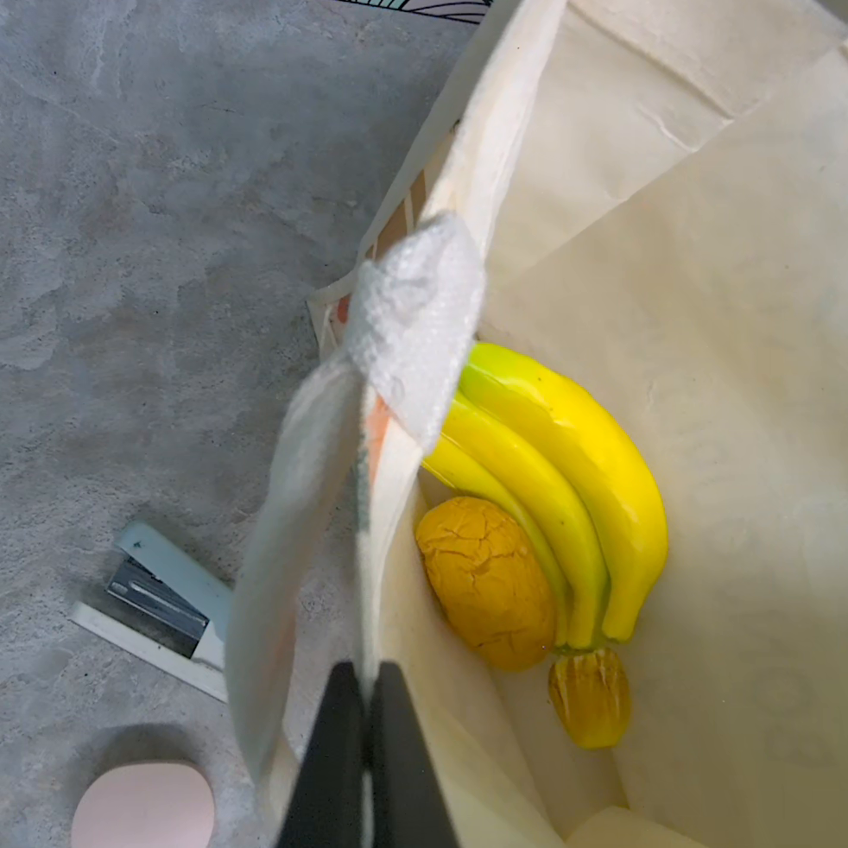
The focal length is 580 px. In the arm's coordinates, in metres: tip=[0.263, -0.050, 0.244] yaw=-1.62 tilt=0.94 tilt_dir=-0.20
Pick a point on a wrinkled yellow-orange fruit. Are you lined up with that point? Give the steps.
Wrinkled yellow-orange fruit: pixel (487, 579)
Spot straight below the gripper: (260, 670)
Offset right in the picture ≈ 0.110 m
Offset up in the picture ≈ 0.038 m
Picture right, in the arm's axes = (cos(yaw), sin(yaw)) = (cos(-1.62), sin(-1.62)) = (-0.049, -0.999)
Picture up, in the arm's axes = (-sin(yaw), cos(yaw)) = (0.999, -0.049)
Move = offset right × picture right + offset up × picture up = 0.110 × (-0.049, -0.999) + 0.038 × (0.999, -0.049) = (0.033, -0.112) m
Target = tip + move = (0.263, -0.050) + (0.033, -0.112) = (0.296, -0.162) m
Distance to move = √(0.033² + (-0.112)²) = 0.117 m
Lined up (within 0.02 m)? 0.117 ≥ 0.02, so no
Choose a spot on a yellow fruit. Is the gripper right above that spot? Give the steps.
Yellow fruit: pixel (585, 676)
Spot straight below the gripper: (260, 670)
Offset right in the picture ≈ 0.162 m
Offset up in the picture ≈ -0.004 m
Picture right, in the arm's axes = (cos(yaw), sin(yaw)) = (cos(-1.62), sin(-1.62)) = (-0.049, -0.999)
Picture up, in the arm's axes = (-sin(yaw), cos(yaw)) = (0.999, -0.049)
Move = offset right × picture right + offset up × picture up = 0.162 × (-0.049, -0.999) + (-0.004) × (0.999, -0.049) = (-0.012, -0.162) m
Target = tip + move = (0.263, -0.050) + (-0.012, -0.162) = (0.251, -0.212) m
Distance to move = √((-0.012)² + (-0.162)²) = 0.162 m
Lined up (within 0.02 m)? 0.162 ≥ 0.02, so no
